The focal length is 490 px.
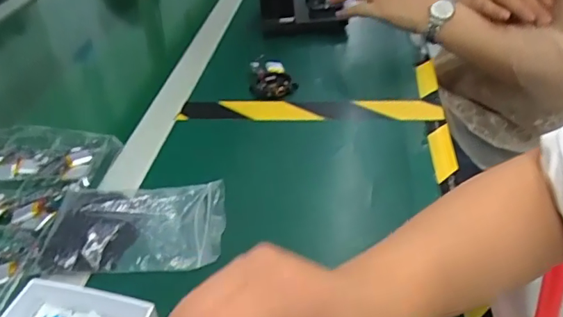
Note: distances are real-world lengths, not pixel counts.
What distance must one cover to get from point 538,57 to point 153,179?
1.589ft

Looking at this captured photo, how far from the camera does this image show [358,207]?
679mm

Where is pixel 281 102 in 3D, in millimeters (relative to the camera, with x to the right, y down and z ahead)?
(0, -66, 573)

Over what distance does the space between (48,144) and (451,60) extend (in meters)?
0.587

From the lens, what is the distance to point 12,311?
34.1cm

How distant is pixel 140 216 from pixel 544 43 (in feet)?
1.604

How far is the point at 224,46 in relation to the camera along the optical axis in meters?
0.672

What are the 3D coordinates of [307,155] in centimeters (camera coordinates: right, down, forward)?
(3.2, -0.4, 60.4)

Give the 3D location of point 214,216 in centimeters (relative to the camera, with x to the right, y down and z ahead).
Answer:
(-5.8, 5.0, 42.3)

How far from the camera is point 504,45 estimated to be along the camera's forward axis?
75.8 cm

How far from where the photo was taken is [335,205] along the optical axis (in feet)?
2.228

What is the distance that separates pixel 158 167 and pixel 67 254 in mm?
227

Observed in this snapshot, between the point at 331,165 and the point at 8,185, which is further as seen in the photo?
the point at 331,165

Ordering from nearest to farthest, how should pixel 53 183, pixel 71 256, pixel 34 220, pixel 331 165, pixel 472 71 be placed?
1. pixel 71 256
2. pixel 34 220
3. pixel 53 183
4. pixel 331 165
5. pixel 472 71

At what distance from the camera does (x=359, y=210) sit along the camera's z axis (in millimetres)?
689

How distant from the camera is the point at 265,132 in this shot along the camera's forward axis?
0.563 meters

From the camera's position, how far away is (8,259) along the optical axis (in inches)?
15.97

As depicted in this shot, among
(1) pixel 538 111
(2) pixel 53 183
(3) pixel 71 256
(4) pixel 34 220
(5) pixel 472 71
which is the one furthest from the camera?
(5) pixel 472 71

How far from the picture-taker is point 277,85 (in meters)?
0.592

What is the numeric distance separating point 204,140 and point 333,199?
204 mm

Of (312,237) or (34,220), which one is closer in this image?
(34,220)

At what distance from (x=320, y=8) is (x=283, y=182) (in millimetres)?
280

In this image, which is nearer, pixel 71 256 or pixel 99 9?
pixel 71 256
